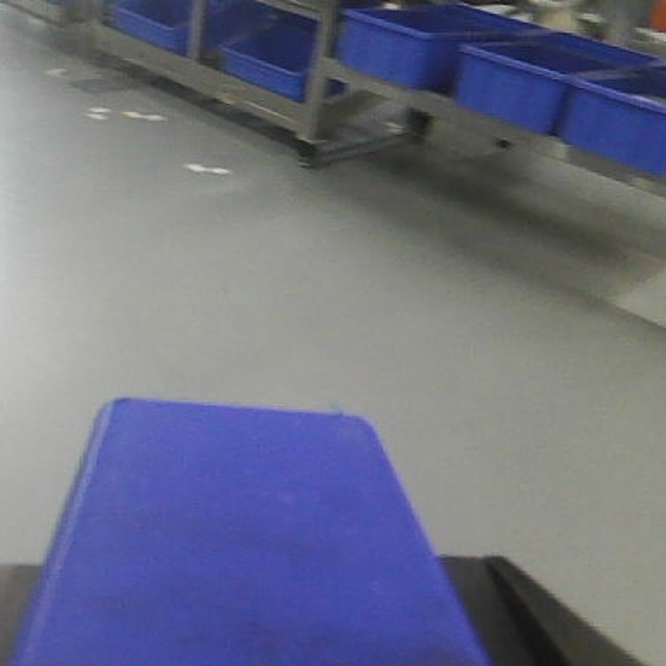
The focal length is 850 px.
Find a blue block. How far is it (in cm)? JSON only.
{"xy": [251, 654], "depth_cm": 7.7}
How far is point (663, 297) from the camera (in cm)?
250.3
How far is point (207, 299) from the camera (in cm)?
222.9
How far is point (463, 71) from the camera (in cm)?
252.2
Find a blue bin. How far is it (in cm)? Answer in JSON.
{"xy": [665, 125], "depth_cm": 215.6}
